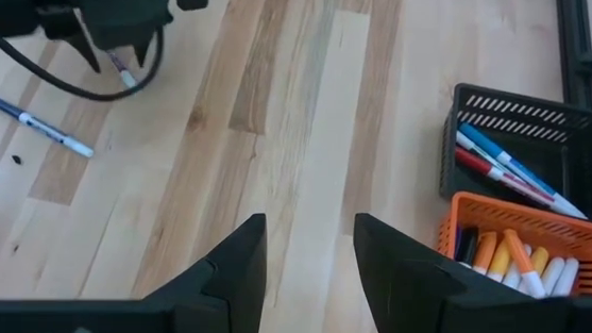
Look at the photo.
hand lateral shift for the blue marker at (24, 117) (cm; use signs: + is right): -28.0
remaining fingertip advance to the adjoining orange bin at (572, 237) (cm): 16.2
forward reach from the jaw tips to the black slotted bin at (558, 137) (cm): 24.4
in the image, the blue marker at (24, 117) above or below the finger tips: above
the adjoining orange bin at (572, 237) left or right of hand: right
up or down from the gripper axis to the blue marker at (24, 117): down
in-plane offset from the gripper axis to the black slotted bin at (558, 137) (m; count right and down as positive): (0.279, 0.041)
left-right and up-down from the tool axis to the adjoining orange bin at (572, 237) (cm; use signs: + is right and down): (24.7, 10.8)
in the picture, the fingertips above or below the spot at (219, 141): below
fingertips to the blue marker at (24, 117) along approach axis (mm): 263
